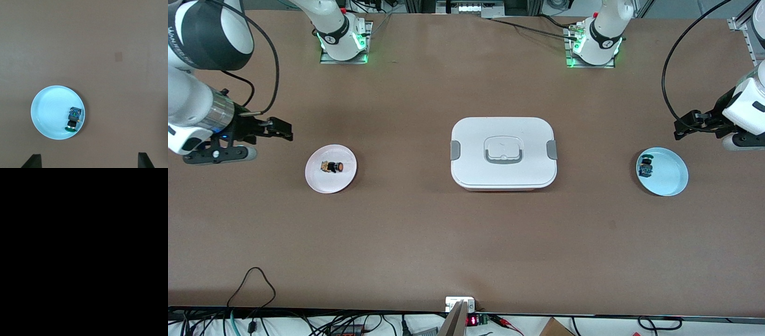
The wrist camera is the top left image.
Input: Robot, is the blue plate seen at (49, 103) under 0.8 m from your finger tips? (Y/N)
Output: Y.
